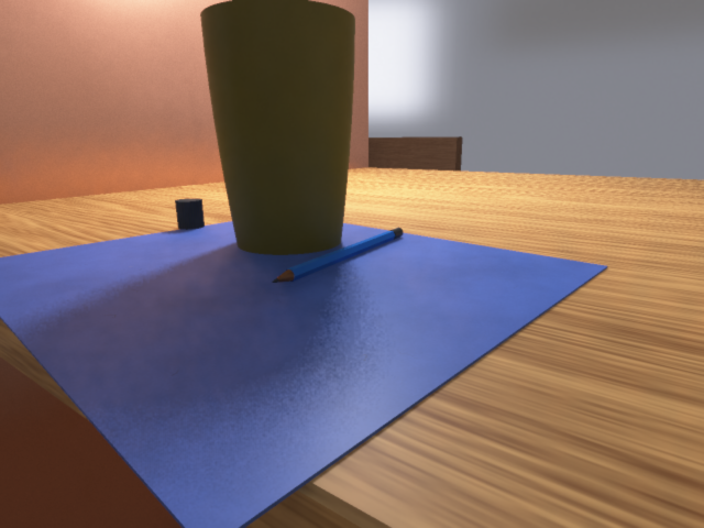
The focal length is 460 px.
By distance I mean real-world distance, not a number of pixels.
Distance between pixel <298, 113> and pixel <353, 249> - 8.8 cm
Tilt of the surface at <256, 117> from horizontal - 86°
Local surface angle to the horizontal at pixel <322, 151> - 85°
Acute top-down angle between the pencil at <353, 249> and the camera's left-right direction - 58°
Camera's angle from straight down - 74°
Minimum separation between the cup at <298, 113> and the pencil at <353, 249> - 1.9 cm
